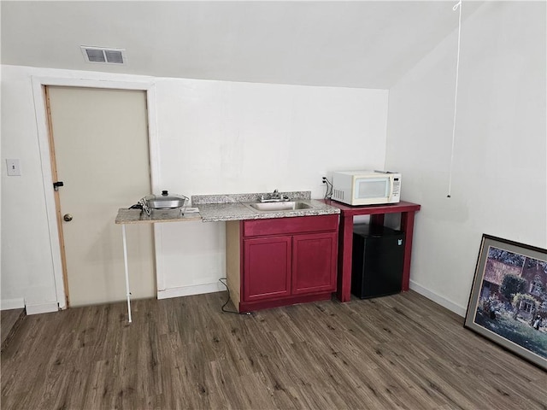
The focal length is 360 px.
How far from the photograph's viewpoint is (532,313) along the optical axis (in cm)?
244

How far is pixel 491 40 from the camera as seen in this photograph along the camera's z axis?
2.68 meters

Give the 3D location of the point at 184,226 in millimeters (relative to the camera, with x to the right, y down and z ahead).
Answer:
(-818, 200, 3299)

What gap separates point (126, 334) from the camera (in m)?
2.74

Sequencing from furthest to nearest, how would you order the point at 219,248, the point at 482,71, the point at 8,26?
the point at 219,248
the point at 482,71
the point at 8,26

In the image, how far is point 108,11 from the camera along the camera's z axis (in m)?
2.30

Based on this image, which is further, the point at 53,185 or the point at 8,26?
the point at 53,185

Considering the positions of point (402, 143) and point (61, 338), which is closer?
point (61, 338)

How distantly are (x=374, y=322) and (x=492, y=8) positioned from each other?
254 cm

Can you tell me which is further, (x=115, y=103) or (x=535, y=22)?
(x=115, y=103)

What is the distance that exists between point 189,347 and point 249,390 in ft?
2.09

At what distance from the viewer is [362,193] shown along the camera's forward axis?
326 centimetres

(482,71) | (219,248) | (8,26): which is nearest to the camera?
(8,26)

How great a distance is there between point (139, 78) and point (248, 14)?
1.11 m

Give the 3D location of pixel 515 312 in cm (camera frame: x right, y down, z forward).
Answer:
(171, 76, 254)

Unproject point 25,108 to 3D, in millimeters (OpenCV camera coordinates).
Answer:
(-1896, -734, 2750)

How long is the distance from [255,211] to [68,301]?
1824mm

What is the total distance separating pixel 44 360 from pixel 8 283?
0.89m

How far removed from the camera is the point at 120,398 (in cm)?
207

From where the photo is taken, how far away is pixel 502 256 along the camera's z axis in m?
2.65

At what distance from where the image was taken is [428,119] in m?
3.28

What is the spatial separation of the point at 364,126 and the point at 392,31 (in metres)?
1.09

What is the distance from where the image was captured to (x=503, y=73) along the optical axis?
2611mm
